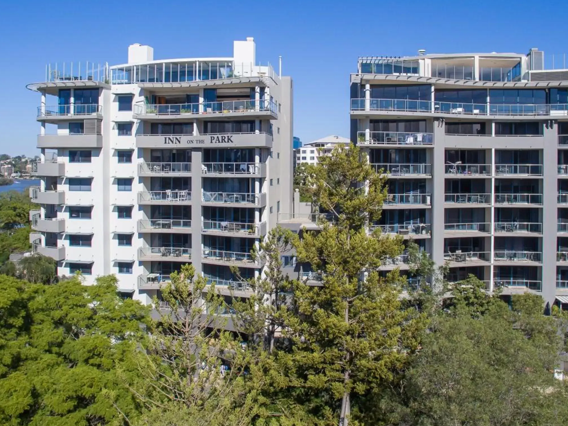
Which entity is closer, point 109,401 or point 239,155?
point 109,401

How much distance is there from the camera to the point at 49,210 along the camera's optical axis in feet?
124

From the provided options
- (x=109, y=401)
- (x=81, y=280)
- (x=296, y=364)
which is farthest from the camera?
(x=81, y=280)

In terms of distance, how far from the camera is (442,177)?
33.5m

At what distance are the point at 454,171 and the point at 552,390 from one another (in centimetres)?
1625

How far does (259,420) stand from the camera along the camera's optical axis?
22.8m

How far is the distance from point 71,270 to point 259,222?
14230 millimetres

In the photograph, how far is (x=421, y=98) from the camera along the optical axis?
34242mm

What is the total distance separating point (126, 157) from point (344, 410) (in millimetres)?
22818

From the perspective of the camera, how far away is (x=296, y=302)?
83.7ft

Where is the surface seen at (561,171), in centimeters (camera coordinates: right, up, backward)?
(1829, 269, -3447)

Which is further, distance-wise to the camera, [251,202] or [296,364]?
[251,202]

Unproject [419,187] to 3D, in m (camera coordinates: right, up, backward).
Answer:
(8.96, 1.68, -34.69)

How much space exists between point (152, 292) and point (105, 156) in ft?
32.9

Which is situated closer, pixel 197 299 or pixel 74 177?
pixel 197 299

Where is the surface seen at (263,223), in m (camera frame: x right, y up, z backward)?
(-1.32, -0.72, -34.10)

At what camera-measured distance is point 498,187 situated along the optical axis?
3534 cm

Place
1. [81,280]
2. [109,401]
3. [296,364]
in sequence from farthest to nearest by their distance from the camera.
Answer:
[81,280], [296,364], [109,401]

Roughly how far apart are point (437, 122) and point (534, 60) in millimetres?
9818

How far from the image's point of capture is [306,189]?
2784cm

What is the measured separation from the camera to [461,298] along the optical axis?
99.5 feet

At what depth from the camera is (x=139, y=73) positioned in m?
37.4

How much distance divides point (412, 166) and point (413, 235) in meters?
4.55
